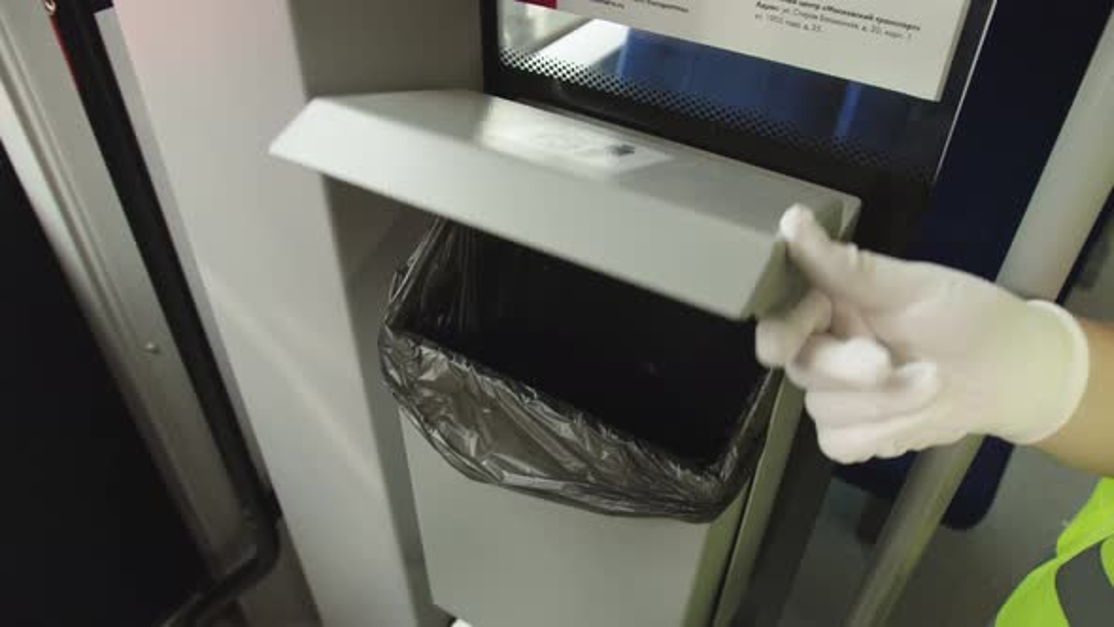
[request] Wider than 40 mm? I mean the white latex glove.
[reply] yes
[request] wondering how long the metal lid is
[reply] 302 mm
